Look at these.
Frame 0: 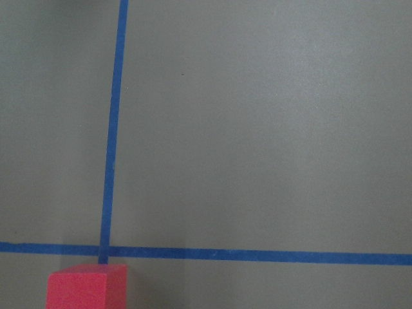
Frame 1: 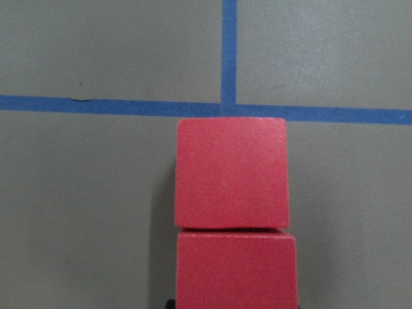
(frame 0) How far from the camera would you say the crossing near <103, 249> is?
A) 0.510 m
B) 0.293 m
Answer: B)
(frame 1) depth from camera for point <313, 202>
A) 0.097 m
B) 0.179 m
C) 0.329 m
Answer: B)
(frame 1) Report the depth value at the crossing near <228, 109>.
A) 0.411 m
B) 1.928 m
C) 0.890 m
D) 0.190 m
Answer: D)
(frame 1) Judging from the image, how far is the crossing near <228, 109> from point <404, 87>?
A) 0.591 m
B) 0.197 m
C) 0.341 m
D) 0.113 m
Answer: D)
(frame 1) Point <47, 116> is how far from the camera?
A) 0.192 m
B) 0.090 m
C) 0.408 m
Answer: A)
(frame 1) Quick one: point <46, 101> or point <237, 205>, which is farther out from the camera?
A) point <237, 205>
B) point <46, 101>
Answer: B)
